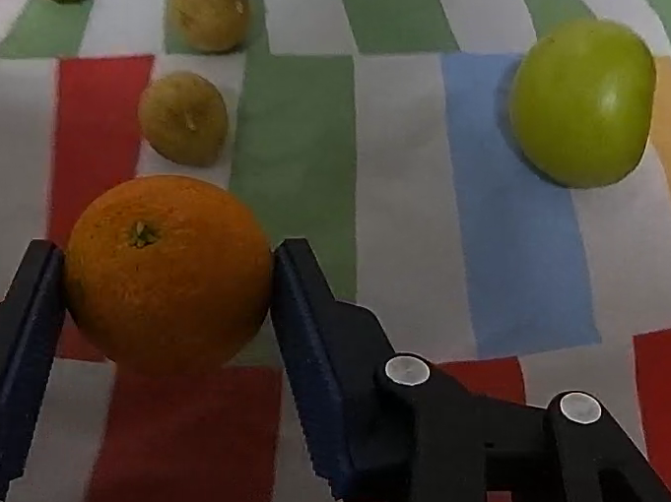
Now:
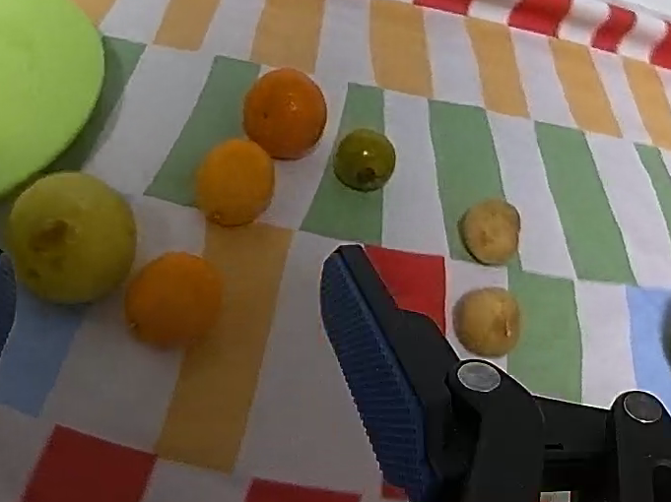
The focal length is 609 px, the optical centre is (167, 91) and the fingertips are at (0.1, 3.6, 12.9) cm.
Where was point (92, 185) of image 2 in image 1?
out of view
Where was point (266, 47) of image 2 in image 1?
out of view
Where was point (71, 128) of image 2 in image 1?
out of view
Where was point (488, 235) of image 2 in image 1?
[188, 14]
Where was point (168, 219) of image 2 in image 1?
out of view
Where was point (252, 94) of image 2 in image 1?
out of view
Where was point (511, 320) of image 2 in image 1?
[196, 110]
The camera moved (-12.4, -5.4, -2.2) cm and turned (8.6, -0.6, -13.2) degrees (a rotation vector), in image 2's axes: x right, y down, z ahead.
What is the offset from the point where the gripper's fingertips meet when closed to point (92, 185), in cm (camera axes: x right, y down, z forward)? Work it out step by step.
In image 1: out of view, so can't triangulate
Depth ≈ 21.4 cm
Right of the camera = (x - centre x) × depth / focal length = (92 - 167) × 21.4 / 609 = -2.6 cm
Down from the camera = (y - centre y) × depth / focal length = (185 - 91) × 21.4 / 609 = 3.3 cm
Offset = (right, down, depth) - fingertips = (-2.6, 3.3, 21.4) - (0.1, 3.6, 12.9) = (-2.7, -0.3, 8.5) cm
Would the fingertips close on that exact spot? no
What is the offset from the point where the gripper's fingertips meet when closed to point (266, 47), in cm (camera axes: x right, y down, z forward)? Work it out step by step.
In image 1: out of view, so can't triangulate
Depth ≈ 36.2 cm
Right of the camera = (x - centre x) × depth / focal length = (266 - 167) × 36.2 / 609 = 5.9 cm
Down from the camera = (y - centre y) × depth / focal length = (47 - 91) × 36.2 / 609 = -2.6 cm
Offset = (right, down, depth) - fingertips = (5.9, -2.6, 36.2) - (0.1, 3.6, 12.9) = (5.8, -6.2, 23.3) cm
Would the fingertips close on that exact spot? no
